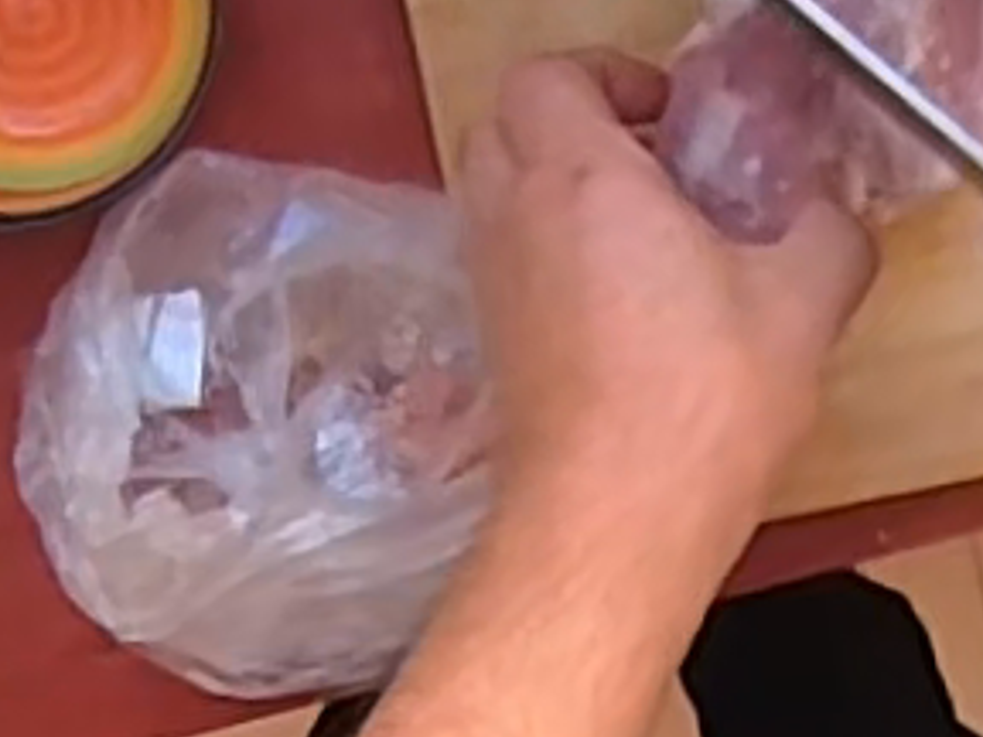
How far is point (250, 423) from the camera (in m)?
0.485
